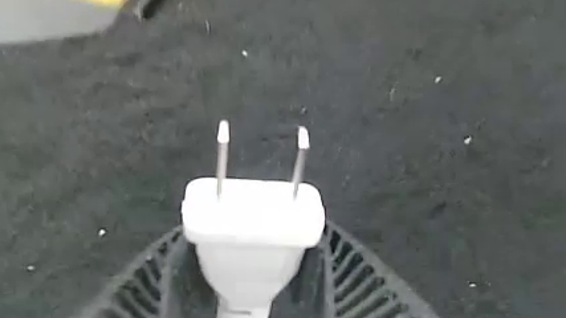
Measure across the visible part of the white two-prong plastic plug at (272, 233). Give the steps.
True size ≈ 2.4 cm
Edges: (196, 250), (323, 222)
Apparent size = √((323 - 196)² + (250 - 222)²) = 130 px
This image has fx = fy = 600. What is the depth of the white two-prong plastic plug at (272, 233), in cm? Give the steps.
Depth = focal length · true size / apparent size = 600 · 2.4 / 130 = 11.1 cm
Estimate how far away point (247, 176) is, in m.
0.173
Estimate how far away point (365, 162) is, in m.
0.180
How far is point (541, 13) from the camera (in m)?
0.211
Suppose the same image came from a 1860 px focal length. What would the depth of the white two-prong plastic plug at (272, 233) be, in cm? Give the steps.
Depth = focal length · true size / apparent size = 1860 · 2.4 / 130 = 34.3 cm
